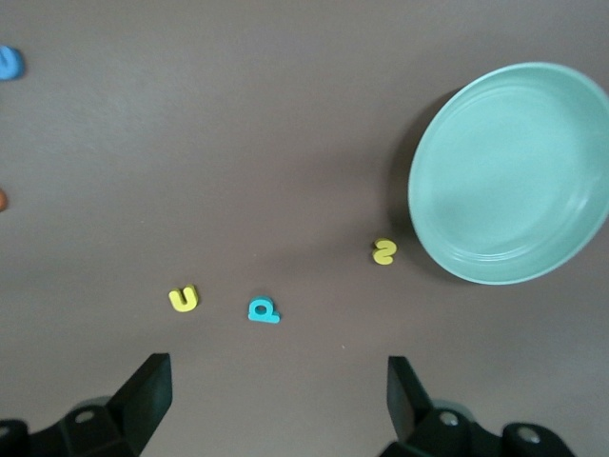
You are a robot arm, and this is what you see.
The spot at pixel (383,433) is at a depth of 429mm.
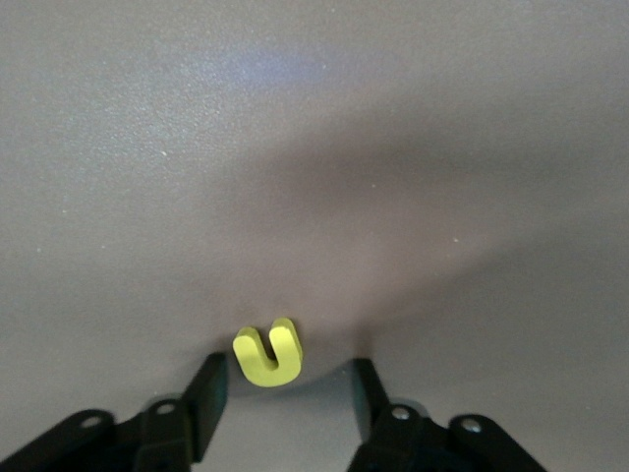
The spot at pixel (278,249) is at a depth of 140mm.
